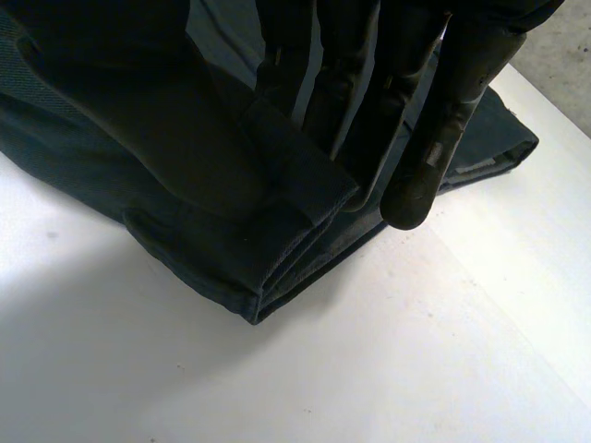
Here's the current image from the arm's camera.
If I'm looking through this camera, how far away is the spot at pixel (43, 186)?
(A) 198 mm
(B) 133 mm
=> B
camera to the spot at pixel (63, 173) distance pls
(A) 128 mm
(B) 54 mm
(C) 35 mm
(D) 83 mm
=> A
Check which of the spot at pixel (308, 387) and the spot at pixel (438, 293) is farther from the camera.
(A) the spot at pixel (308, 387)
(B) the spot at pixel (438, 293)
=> B
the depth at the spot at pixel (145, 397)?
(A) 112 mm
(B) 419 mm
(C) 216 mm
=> A
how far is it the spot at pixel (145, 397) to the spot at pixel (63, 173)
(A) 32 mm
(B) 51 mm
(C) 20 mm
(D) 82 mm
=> D
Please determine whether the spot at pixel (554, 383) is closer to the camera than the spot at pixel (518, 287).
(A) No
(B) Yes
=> B
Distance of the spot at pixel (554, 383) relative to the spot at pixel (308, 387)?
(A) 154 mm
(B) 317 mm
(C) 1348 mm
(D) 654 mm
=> A
